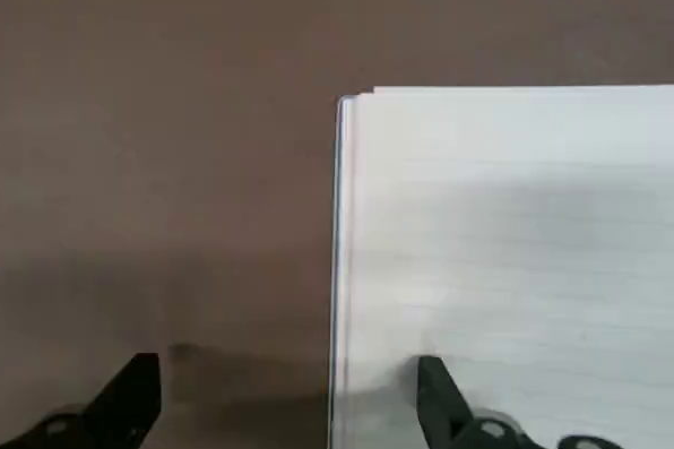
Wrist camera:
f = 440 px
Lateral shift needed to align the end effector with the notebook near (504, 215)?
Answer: 69 millimetres to the right or so.
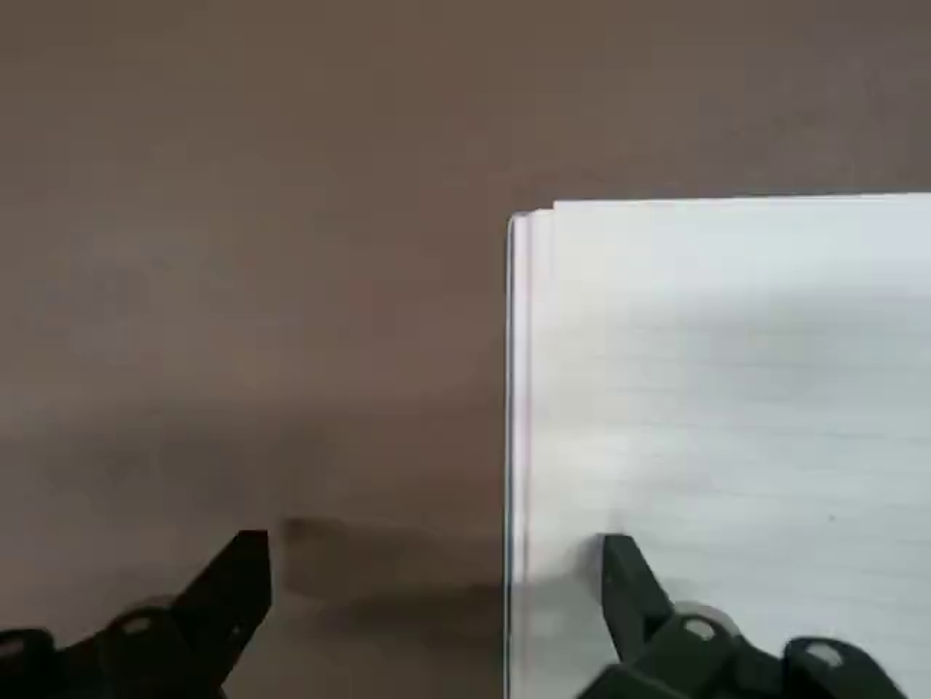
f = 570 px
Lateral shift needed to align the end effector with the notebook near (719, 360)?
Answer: 70 millimetres to the right or so.
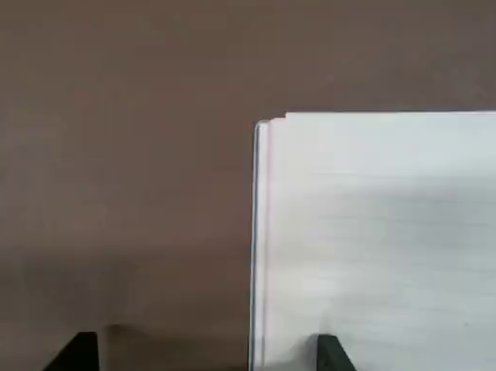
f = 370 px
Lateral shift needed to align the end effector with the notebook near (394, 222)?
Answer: 70 millimetres to the right or so.
